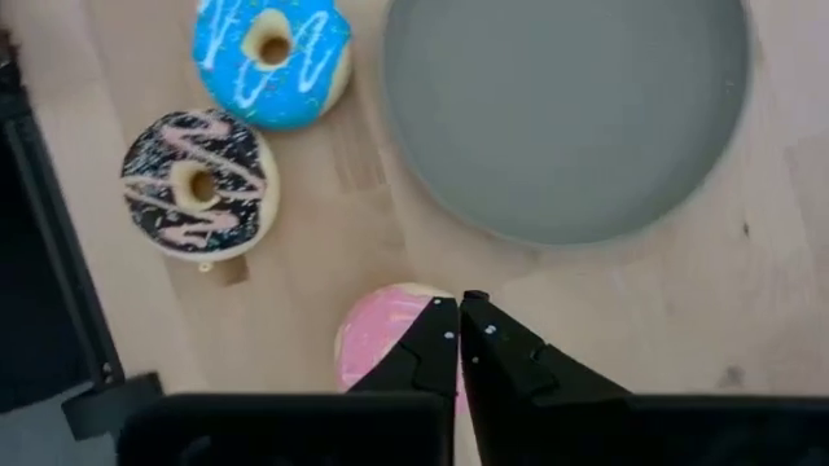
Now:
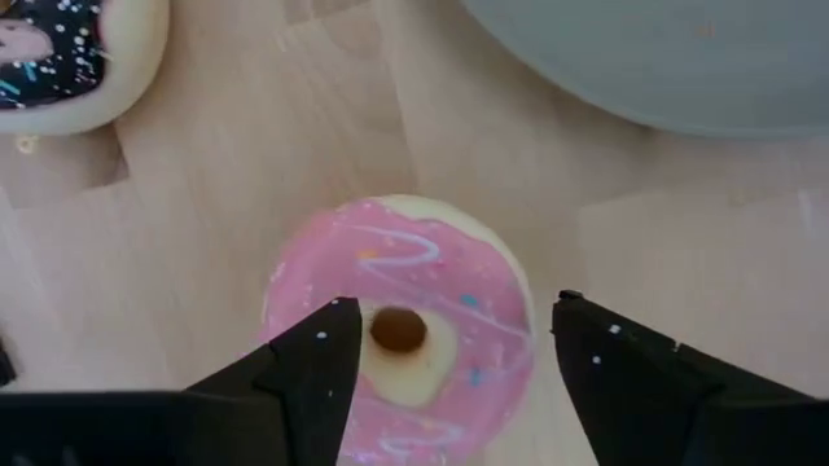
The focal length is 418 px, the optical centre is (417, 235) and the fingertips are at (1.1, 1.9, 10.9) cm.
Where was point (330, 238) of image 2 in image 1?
[375, 307]
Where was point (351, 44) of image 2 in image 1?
[376, 204]
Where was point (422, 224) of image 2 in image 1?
[421, 298]
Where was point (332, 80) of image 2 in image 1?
[366, 223]
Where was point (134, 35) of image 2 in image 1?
[270, 212]
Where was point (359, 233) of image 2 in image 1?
[390, 304]
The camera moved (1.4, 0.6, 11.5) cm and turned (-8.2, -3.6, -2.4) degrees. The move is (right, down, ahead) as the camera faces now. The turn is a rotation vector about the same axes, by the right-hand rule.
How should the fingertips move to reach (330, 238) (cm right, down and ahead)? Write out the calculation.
Match in image 1: (375, 307)
Lens distortion: small
With the camera's turn undone = (375, 307) rotated by (8.2, 3.6, 2.4) degrees = (400, 245)
Shift in x = 400 - 330 = 70 px
Pixels from centre = 400 - 417 = -17 px
Depth = (focal length * move right - pixels from centre * move ahead) / shift = (418 * 1.4 - (-17) * 11.5) / 70 = (585.2 - (-195.5)) / 70 = 780.7 / 70 = 11.2 cm
Right of the camera = (x - centre x) * depth / focal length = (330 - 417) * 11.2 / 418 = -2.3 cm
Down from the camera = (y - centre y) * depth / focal length = (238 - 235) * 11.2 / 418 = 0.1 cm
Offset = (right, down, depth) - fingertips = (-2.3, 0.1, 11.2) - (1.1, 1.9, 10.9) = (-3.4, -1.8, 0.3) cm
Would closing now pinch that exact spot? maybe
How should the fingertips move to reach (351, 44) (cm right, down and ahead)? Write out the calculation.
Match in image 1: (376, 204)
Lens distortion: small
With the camera's turn undone = (376, 204) rotated by (8.2, 3.6, 2.4) degrees = (404, 142)
Shift in y = 142 - 44 = 98 px
Pixels from centre = 142 - 235 = -93 px
Depth = (focal length * move down - pixels from centre * move ahead) / shift = (418 * 0.6 - (-93) * 11.5) / 98 = (250.8 - (-1069.5)) / 98 = 1320.3 / 98 = 13.5 cm
Right of the camera = (x - centre x) * depth / focal length = (351 - 417) * 13.5 / 418 = -2.1 cm
Down from the camera = (y - centre y) * depth / focal length = (44 - 235) * 13.5 / 418 = -6.2 cm
Offset = (right, down, depth) - fingertips = (-2.1, -6.2, 13.5) - (1.1, 1.9, 10.9) = (-3.2, -8.1, 2.6) cm
Would closing now pinch that exact spot? no
